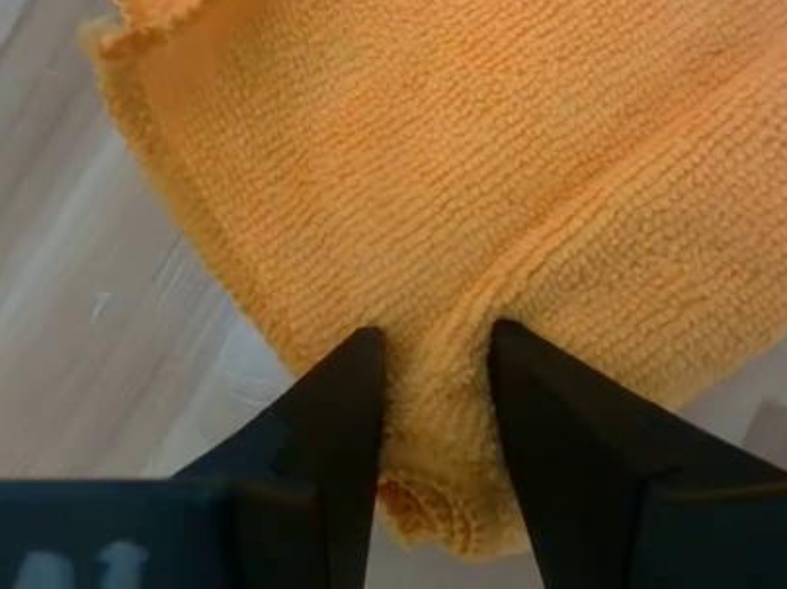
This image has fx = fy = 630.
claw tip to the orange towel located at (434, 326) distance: 0.2 in
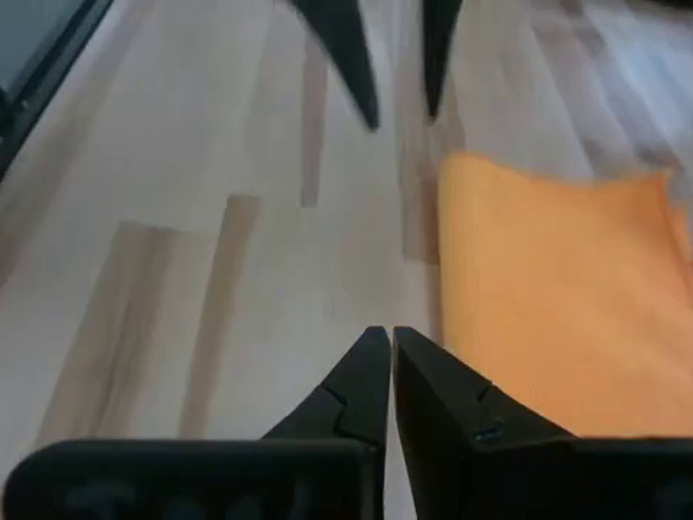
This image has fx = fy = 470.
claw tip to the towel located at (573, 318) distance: 6.1 in
